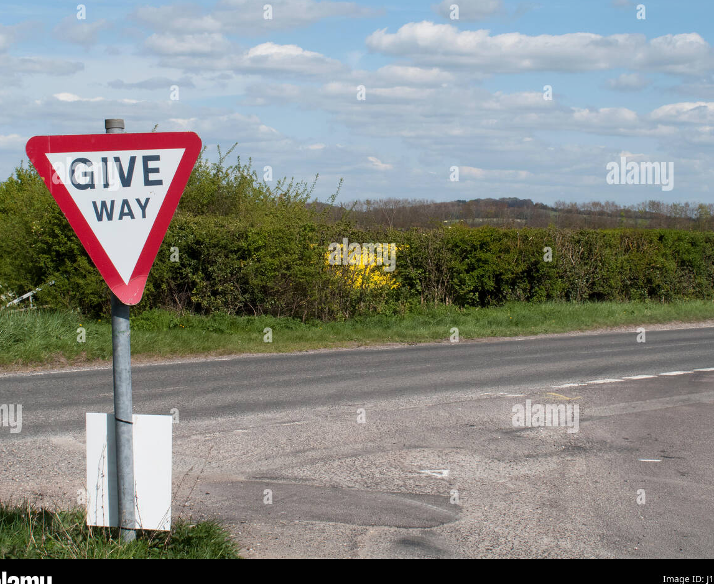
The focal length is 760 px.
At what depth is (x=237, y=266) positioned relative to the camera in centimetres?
1769

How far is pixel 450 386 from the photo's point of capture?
11045mm

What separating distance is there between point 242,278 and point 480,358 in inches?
251

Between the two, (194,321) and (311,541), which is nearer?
(311,541)

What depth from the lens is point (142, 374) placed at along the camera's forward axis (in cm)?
1199

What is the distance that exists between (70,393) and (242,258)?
7954 millimetres

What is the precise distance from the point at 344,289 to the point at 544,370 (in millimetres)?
7349

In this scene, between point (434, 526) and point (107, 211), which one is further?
point (434, 526)

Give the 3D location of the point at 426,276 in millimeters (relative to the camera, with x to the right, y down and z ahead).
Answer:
(1934, -443, 21125)

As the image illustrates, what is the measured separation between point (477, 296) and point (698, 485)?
50.3 ft

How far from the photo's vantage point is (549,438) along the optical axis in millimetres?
8027

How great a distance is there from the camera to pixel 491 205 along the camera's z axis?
107 ft

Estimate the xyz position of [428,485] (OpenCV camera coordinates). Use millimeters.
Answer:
(597, 1625, 6369)

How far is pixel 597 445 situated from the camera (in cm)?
775

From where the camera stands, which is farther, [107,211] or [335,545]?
[335,545]

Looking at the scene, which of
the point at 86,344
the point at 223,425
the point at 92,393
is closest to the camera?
the point at 223,425

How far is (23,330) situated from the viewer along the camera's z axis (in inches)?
544

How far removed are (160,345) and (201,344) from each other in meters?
0.82

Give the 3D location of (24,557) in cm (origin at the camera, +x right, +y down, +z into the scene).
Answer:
(-165, 132, 378)

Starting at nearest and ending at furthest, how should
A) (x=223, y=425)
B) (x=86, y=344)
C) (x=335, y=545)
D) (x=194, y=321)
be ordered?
(x=335, y=545) < (x=223, y=425) < (x=86, y=344) < (x=194, y=321)

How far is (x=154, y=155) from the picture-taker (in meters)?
3.61

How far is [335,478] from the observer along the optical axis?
6.53 m

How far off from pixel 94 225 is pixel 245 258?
14275mm
